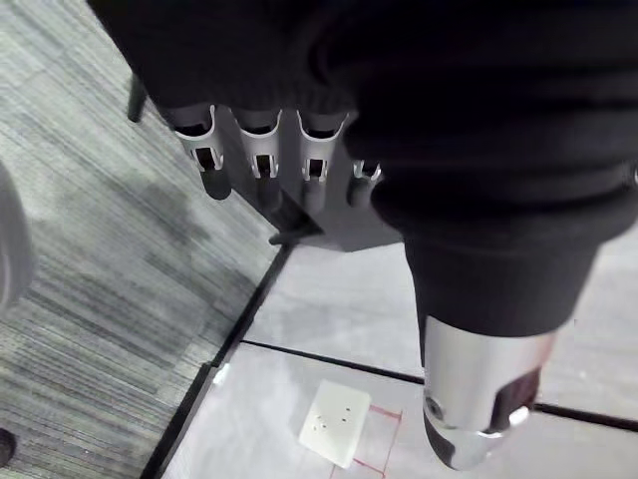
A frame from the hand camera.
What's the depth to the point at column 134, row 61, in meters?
The camera is 0.072m from the point at column 134, row 61.
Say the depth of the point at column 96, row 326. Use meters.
Its depth is about 0.544m.
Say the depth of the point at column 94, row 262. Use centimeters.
Approximately 54.8cm.
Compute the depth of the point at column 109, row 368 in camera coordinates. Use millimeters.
Estimated at 555mm.
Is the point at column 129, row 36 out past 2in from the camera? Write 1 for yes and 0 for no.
1
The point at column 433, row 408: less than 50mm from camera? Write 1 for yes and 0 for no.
0
